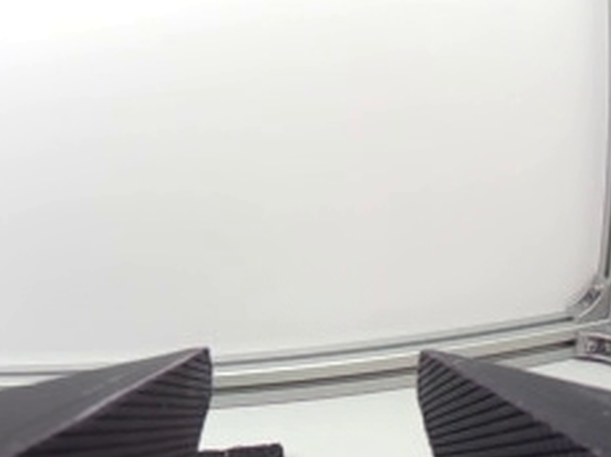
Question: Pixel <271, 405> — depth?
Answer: Pixel <271, 405> sits about 56.1 centimetres away.

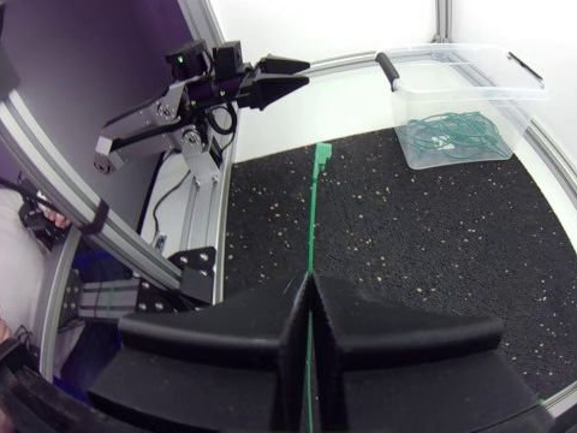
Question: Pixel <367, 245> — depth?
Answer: Pixel <367, 245> sits about 39.4 centimetres away.

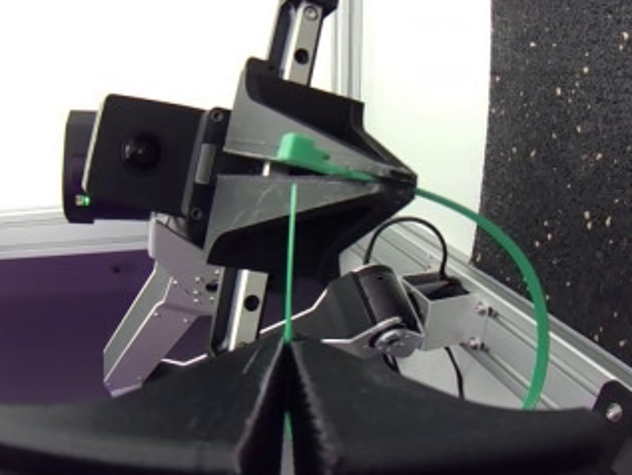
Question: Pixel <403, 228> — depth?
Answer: Pixel <403, 228> sits about 59.6 centimetres away.

